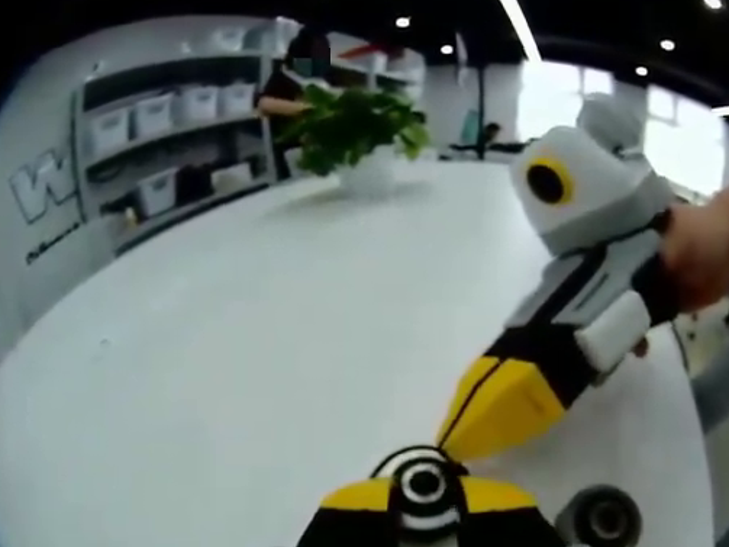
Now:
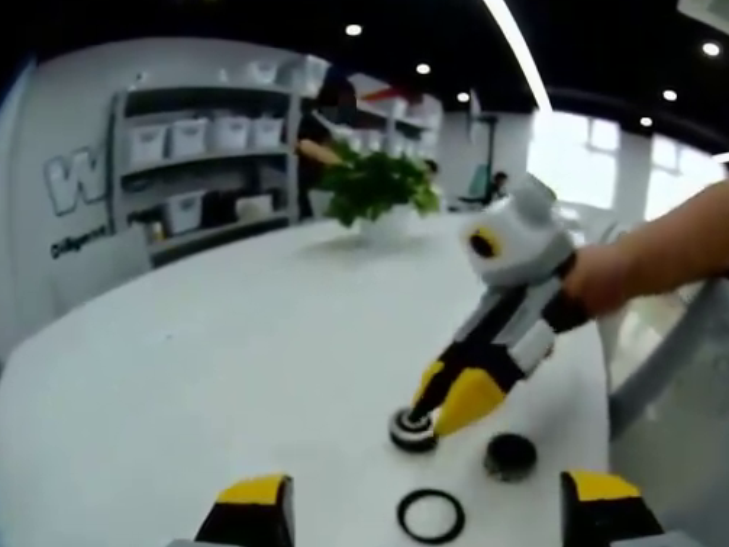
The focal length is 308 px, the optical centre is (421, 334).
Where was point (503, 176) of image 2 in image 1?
[495, 126]
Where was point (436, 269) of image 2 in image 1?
[435, 215]
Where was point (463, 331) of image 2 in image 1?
[522, 312]
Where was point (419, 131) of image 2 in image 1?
[402, 85]
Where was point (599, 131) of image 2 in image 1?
[591, 80]
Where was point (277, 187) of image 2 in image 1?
[255, 154]
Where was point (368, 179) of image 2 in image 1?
[343, 117]
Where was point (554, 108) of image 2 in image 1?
[543, 57]
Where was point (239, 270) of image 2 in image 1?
[198, 243]
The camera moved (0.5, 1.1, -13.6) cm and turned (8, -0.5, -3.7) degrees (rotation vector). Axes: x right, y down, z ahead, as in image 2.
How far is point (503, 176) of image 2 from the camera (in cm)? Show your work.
In image 1: (495, 126)
Lens distortion: too large to triangulate
Depth by eye ≈ 424.2 cm
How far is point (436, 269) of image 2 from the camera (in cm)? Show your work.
In image 1: (435, 215)
Lens distortion: small
Without the rotation = (435, 215) rotated by (-8, 0.5, 3.7) degrees = (443, 263)
Parallax in x = 443 - 436 = 7 px, too small to triangulate
Depth by eye ≈ 68.3 cm
